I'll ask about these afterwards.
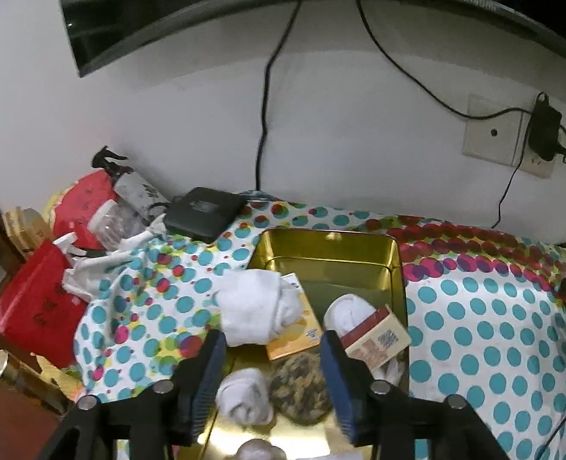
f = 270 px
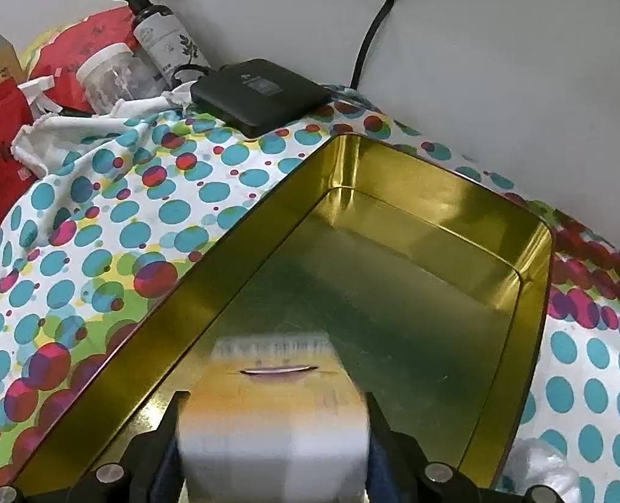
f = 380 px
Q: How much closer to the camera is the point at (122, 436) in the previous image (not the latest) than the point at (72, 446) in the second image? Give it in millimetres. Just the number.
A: 74
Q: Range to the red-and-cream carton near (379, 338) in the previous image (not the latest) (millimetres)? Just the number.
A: 168
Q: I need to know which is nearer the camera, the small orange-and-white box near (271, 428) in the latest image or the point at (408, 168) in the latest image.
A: small orange-and-white box near (271, 428) in the latest image
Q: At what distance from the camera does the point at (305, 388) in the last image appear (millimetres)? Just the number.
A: 104
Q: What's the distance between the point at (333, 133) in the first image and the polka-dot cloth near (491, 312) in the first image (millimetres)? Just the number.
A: 312
